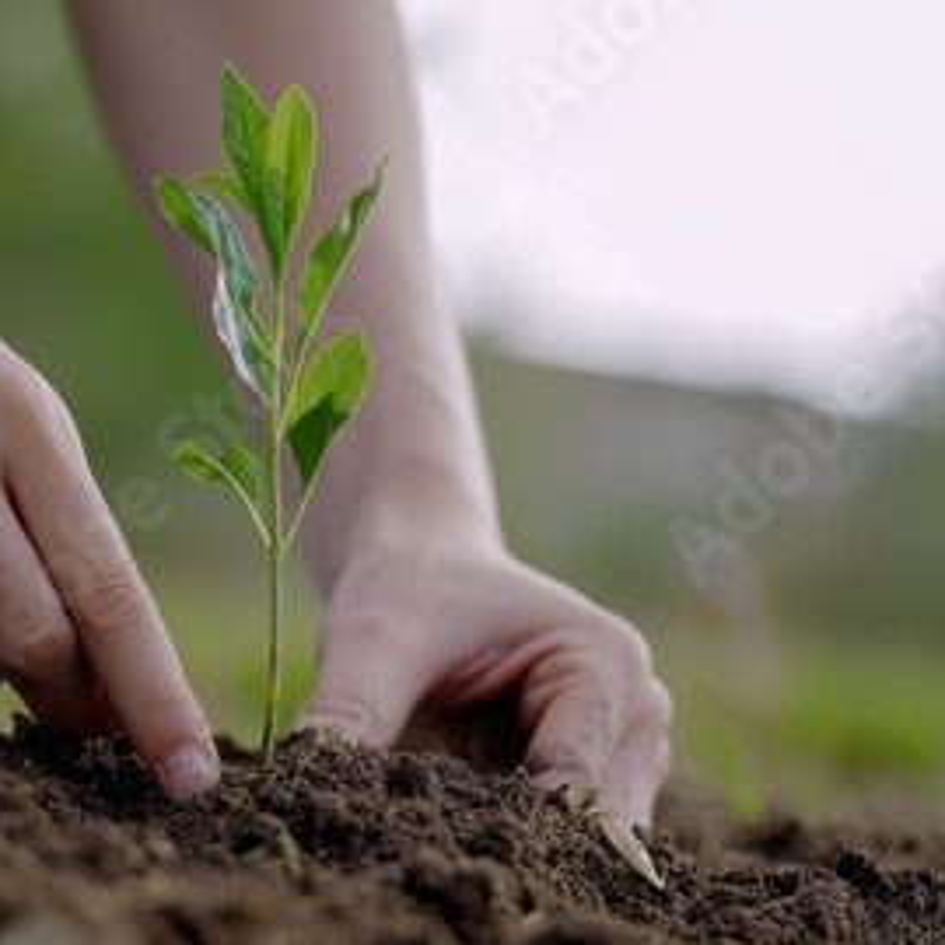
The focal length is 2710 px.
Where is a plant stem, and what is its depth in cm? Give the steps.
Position in the image: (274, 533)
Edges: (271, 764), (278, 271)
Span in the image = √((278 − 271)² + (764 − 271)²) = 493 px
True span ≈ 11.7 cm
Depth = focal length × true span ÷ span in the image = 2710 × 11.7 ÷ 493 = 64.3 cm
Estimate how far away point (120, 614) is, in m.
0.627
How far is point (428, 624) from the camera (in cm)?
78.4
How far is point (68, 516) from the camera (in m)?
0.627
